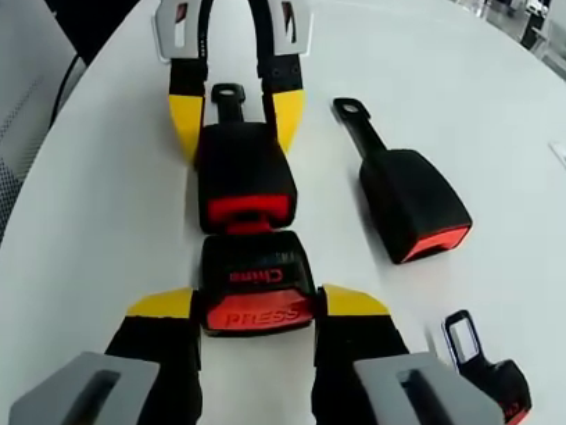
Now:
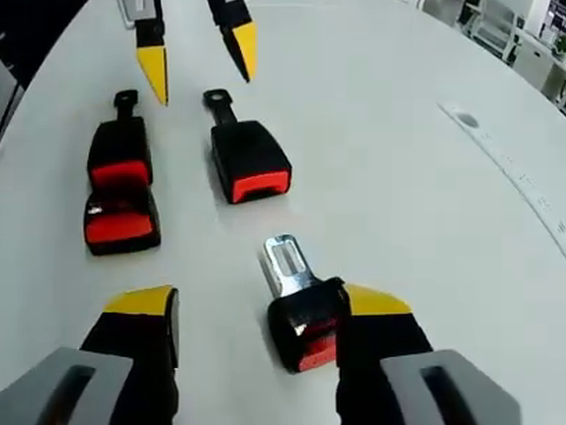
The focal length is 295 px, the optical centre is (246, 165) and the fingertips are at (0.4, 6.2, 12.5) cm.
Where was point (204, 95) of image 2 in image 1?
[335, 102]
